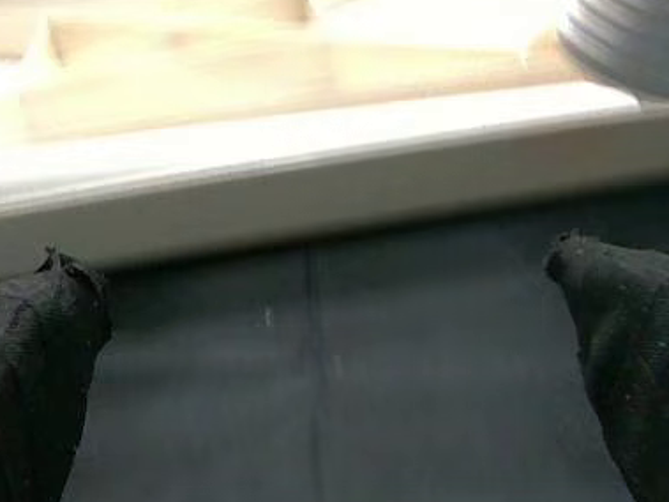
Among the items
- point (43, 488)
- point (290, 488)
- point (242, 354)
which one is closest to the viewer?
point (43, 488)

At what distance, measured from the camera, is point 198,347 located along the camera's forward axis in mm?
231

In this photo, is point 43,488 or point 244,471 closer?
point 43,488

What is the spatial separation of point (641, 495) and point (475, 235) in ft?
0.60

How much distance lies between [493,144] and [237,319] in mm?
107

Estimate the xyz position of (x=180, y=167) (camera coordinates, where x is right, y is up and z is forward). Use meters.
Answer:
(-0.053, 0.029, 0.246)

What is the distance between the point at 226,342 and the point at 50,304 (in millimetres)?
151

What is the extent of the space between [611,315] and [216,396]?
14.7 cm

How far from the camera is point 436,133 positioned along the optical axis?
0.823ft

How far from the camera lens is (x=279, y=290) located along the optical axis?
0.25 meters

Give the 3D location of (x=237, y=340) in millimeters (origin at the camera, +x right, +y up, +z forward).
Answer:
(-31, -29, 232)

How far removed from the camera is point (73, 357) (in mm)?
87

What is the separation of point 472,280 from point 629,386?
16.1cm

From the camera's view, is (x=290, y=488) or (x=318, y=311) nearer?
(x=290, y=488)

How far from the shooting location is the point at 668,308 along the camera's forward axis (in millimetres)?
80

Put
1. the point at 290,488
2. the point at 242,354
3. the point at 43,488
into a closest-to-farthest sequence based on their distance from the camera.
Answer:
the point at 43,488 → the point at 290,488 → the point at 242,354

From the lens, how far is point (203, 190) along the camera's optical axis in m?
0.24

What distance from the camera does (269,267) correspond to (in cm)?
25.9

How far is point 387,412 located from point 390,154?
0.09 meters

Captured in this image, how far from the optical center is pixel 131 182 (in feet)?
0.79

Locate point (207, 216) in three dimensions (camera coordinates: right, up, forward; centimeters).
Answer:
(-4.5, 1.2, 25.1)

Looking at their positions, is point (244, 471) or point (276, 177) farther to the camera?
point (276, 177)

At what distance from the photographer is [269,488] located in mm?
191
